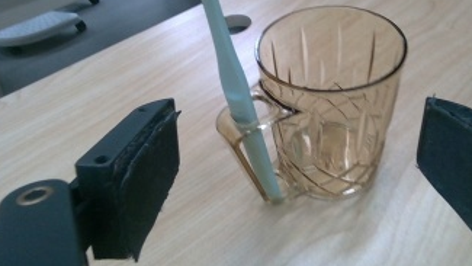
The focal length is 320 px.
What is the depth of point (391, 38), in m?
0.168
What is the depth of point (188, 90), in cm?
31.3
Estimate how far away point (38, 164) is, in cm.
26.5
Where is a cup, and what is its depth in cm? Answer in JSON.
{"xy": [334, 103], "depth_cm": 14.2}
